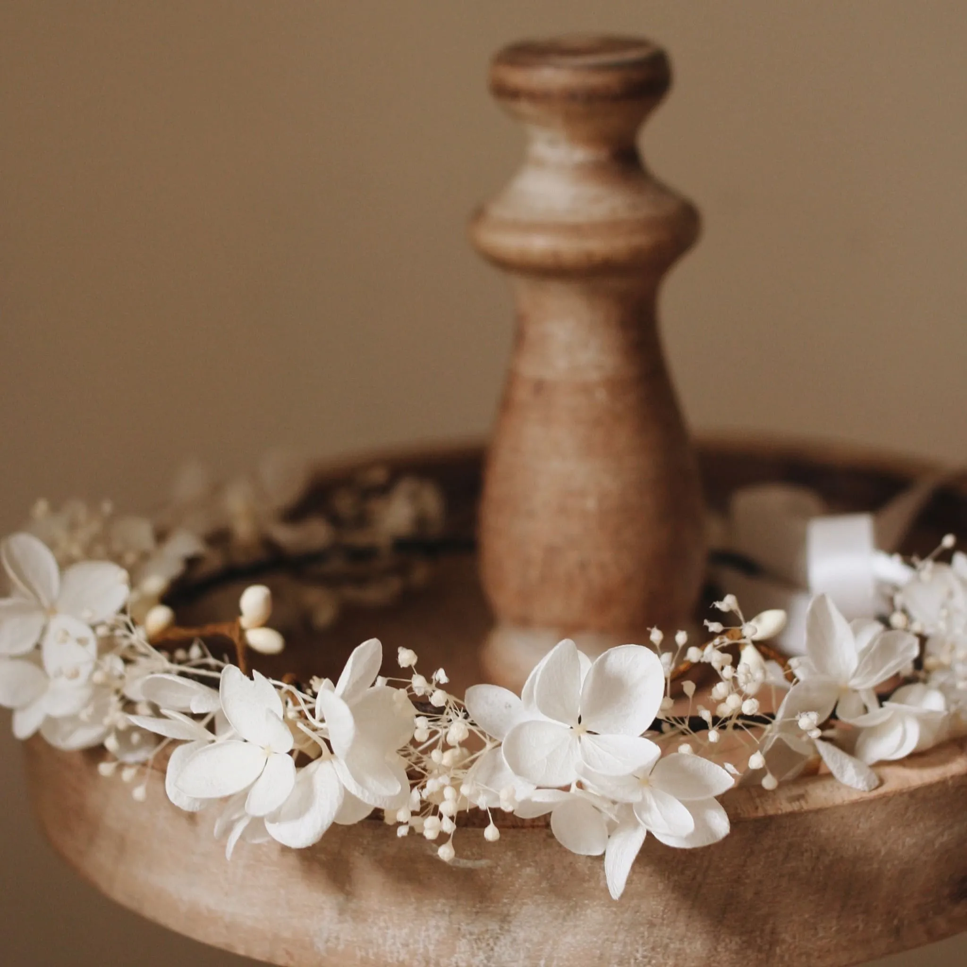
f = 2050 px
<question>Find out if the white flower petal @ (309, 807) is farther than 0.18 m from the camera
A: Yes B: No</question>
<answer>A</answer>
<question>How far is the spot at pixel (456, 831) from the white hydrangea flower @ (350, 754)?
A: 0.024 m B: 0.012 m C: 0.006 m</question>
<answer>A</answer>
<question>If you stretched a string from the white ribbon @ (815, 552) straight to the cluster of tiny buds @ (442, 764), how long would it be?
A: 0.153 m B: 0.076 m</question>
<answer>A</answer>
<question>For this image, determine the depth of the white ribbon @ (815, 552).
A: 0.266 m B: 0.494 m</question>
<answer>B</answer>
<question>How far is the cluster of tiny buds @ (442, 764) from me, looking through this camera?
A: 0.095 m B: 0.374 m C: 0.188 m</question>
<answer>B</answer>
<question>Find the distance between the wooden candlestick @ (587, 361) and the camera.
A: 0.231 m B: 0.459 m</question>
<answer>B</answer>
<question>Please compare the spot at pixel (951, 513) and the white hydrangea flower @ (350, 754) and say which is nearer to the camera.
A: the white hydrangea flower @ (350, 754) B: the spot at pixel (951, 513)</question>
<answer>A</answer>
